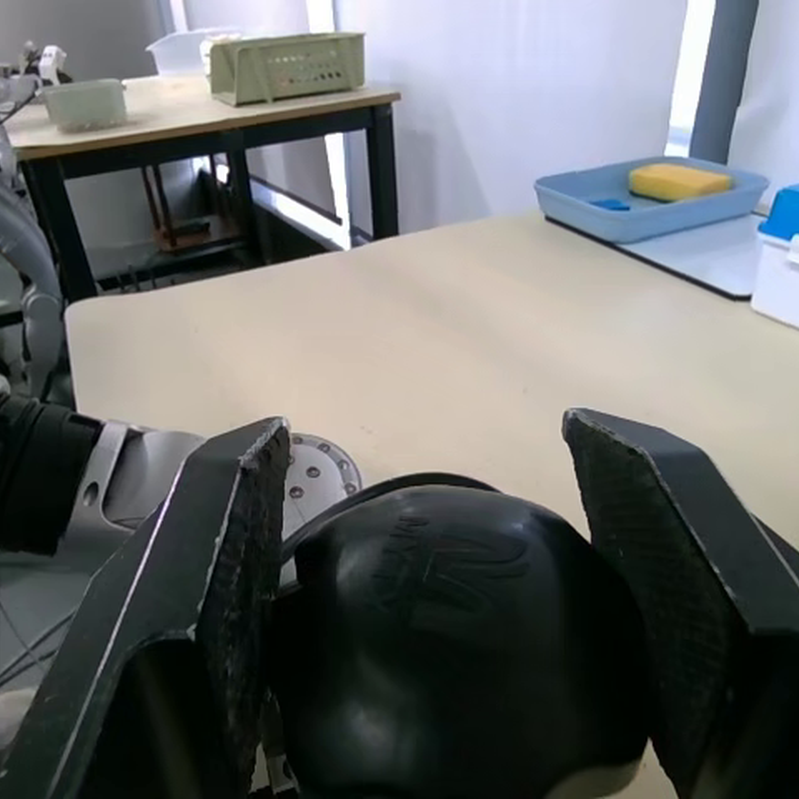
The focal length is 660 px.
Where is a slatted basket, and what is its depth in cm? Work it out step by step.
Location: (288, 67)
Edge pixels: (209, 74), (363, 63)
Size in pixels = √((363 − 209)² + (74 − 63)²) = 154 px
Real size ≈ 34.5 cm
Distance from the camera = focal length × real size / size in pixels = 660 × 34.5 / 154 = 147.9 cm
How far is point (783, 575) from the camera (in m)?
0.060
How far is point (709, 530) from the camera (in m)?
0.064
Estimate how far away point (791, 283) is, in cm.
49.9
